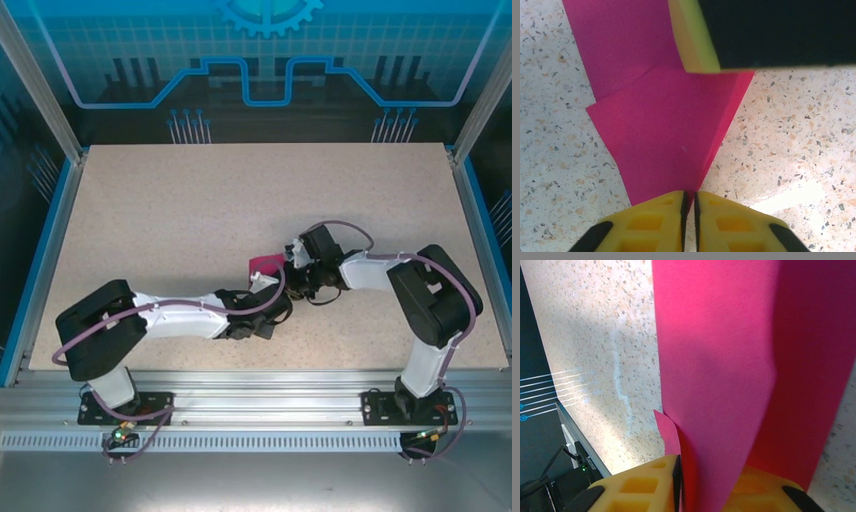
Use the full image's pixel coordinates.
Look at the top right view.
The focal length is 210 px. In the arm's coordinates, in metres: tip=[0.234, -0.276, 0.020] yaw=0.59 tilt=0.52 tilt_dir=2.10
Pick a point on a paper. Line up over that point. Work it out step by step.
Paper: pixel (662, 142)
Where the gripper would land: (690, 194)
Gap right in the image ~ -0.015 m
Gap up in the image ~ 0.027 m
Image right, in the arm's axes = (cos(yaw), sin(yaw)) = (cos(0.59), sin(0.59)) = (0.831, 0.556)
Image up, in the arm's axes = (-sin(yaw), cos(yaw)) = (-0.556, 0.831)
Move = gap right * image right + gap up * image up = -0.015 * (0.831, 0.556) + 0.027 * (-0.556, 0.831) = (-0.027, 0.014) m
New position = tip + move = (0.234, -0.276) + (-0.027, 0.014) = (0.207, -0.262) m
Distance to move = sqrt((-0.027)**2 + 0.014**2) = 0.030 m
Lined up to begin with (within 0.02 m)? 0.030 >= 0.02, so no
